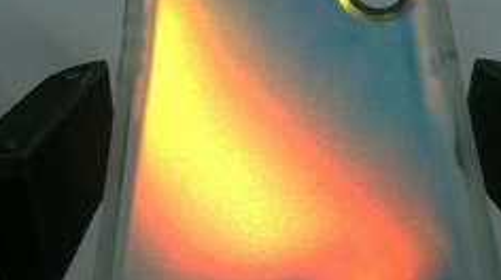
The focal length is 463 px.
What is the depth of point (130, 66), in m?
0.09
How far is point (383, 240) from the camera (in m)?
0.08
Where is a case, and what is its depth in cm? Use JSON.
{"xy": [275, 56], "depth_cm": 9.3}
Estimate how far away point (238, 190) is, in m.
0.08
